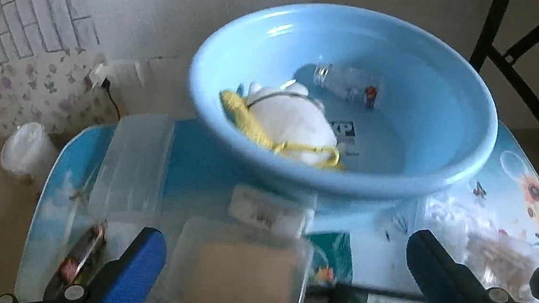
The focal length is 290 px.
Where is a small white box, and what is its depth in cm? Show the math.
Location: (268, 210)
Edge pixels: (230, 199), (308, 226)
Size in pixels = sqrt((308 - 230)^2 + (226 - 199)^2) = 83 px
Actual size ≈ 5.0 cm
Distance from the camera = focal length * actual size / size in pixels = 290 * 5.0 / 83 = 17.5 cm
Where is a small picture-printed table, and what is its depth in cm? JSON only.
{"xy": [514, 210], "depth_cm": 22.9}
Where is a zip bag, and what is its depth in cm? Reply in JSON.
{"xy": [131, 163], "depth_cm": 22.8}
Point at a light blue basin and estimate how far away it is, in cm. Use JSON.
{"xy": [462, 173], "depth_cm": 14.7}
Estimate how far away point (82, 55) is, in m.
0.678
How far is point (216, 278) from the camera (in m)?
0.165
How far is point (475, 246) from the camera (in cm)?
17.2
